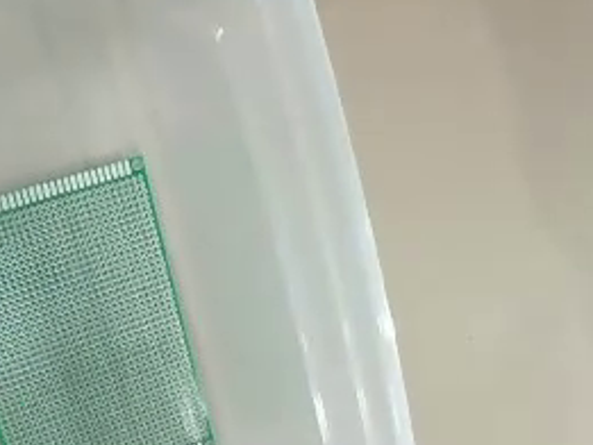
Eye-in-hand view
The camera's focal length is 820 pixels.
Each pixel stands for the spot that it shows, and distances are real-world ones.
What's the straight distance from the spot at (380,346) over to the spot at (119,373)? about 11.5 cm
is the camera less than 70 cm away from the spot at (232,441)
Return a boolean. true
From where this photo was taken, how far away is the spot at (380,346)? about 22.5 cm
